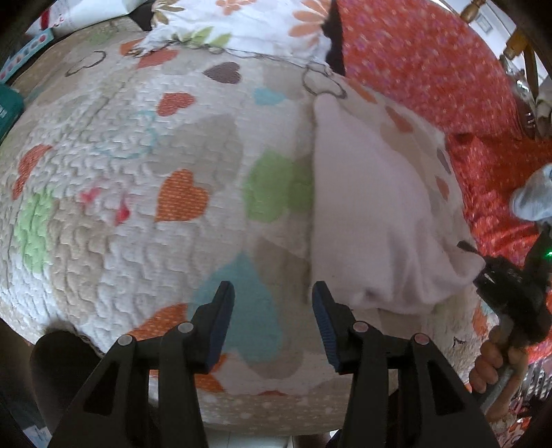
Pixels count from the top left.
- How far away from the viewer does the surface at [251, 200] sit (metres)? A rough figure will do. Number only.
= 0.21
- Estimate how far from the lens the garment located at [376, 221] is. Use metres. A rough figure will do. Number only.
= 0.20
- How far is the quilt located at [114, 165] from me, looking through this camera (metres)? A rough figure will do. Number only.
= 0.18
